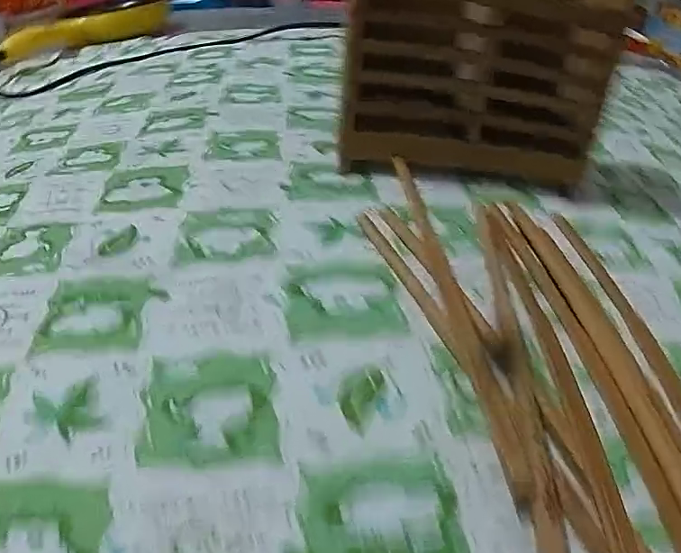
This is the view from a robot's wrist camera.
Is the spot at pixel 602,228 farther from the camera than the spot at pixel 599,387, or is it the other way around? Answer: the spot at pixel 602,228
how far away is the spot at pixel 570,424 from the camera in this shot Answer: 6.5 inches
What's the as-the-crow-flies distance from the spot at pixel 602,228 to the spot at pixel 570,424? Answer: 6.1 inches
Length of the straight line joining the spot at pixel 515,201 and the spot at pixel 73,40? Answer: 22.3 inches
